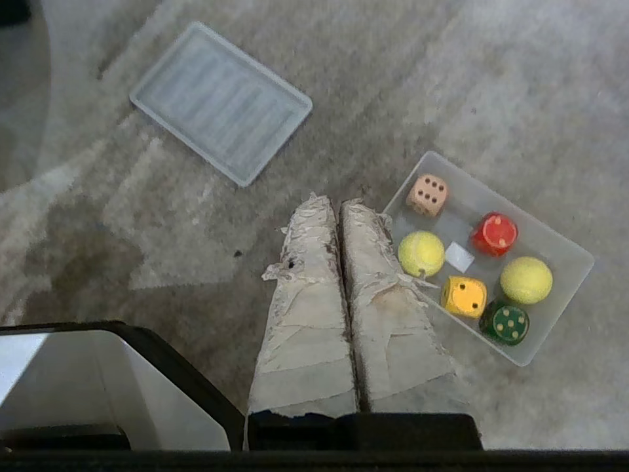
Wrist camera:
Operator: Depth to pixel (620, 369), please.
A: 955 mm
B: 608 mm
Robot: B: 608 mm
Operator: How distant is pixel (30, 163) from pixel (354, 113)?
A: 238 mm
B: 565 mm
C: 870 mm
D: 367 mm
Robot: B: 565 mm
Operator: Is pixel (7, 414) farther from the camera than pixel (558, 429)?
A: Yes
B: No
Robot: B: No
